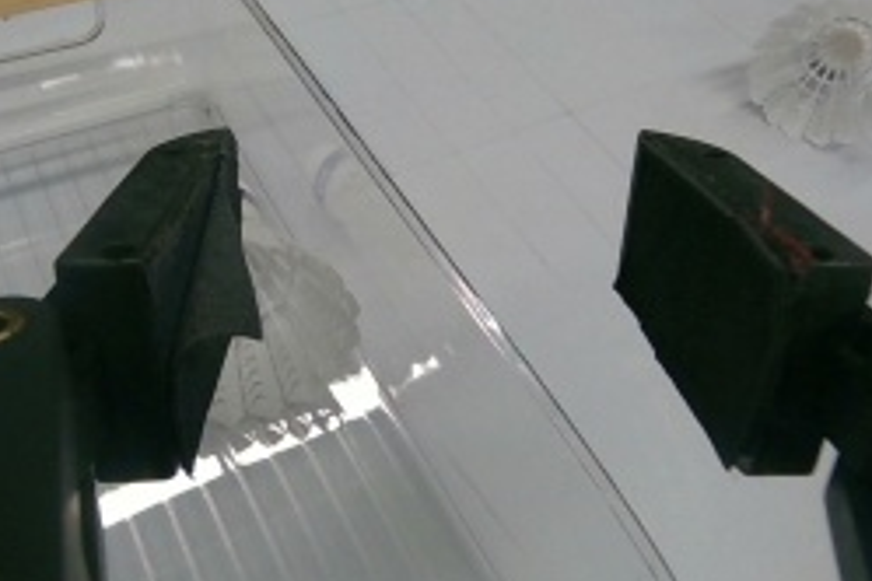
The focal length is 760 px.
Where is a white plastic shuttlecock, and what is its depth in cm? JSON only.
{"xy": [831, 75], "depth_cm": 32.9}
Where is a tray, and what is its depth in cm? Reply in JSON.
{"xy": [397, 519], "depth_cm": 21.3}
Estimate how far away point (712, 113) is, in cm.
34.5
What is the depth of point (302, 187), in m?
0.280
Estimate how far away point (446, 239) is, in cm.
27.8
